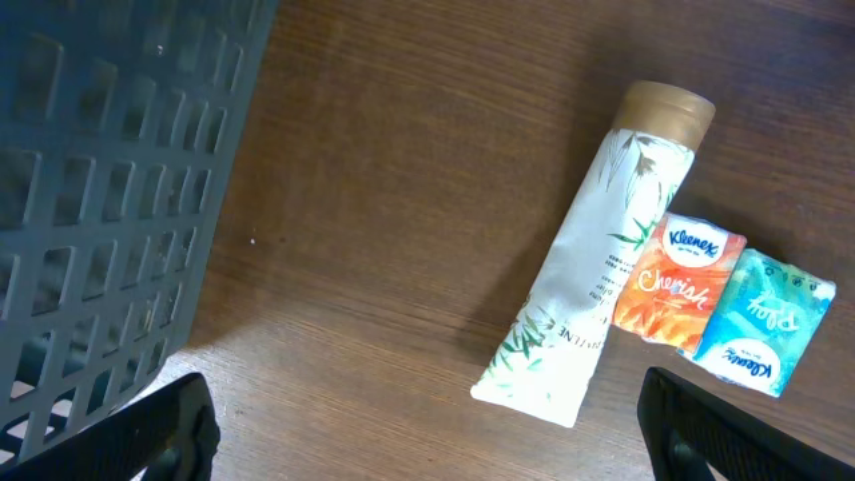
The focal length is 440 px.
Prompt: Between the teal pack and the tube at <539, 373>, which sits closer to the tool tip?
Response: closer: the tube

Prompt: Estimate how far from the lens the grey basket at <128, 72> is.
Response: That's 17.3 centimetres.

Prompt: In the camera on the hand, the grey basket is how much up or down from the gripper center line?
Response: Approximately 5.7 centimetres up.

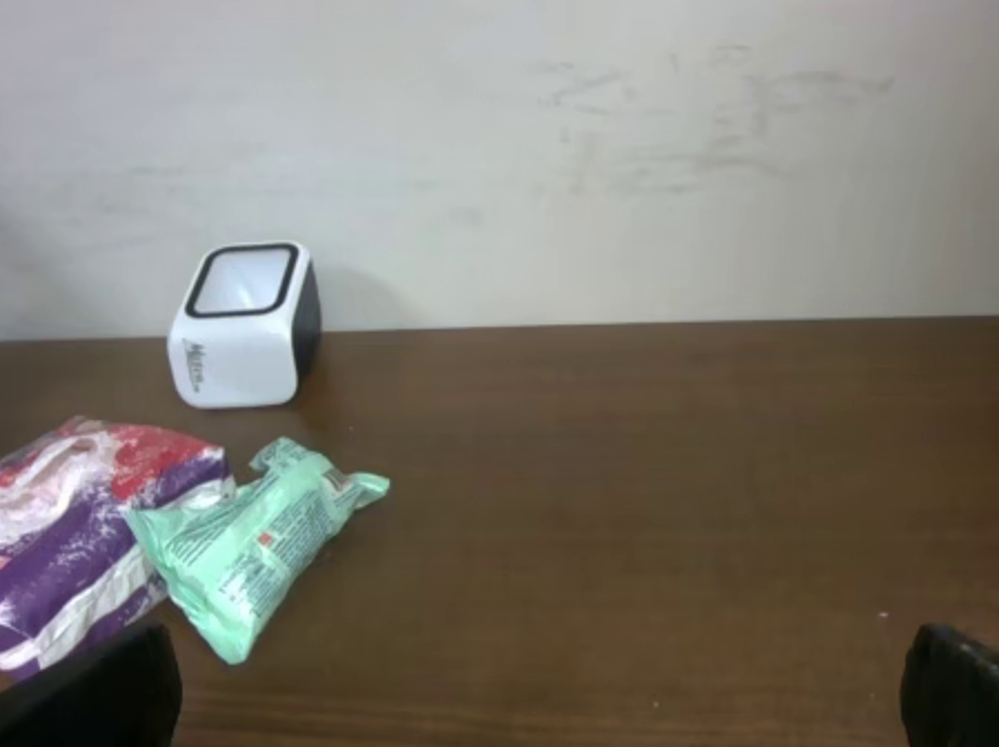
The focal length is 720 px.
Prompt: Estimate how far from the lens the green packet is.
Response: That's 32.1 centimetres.

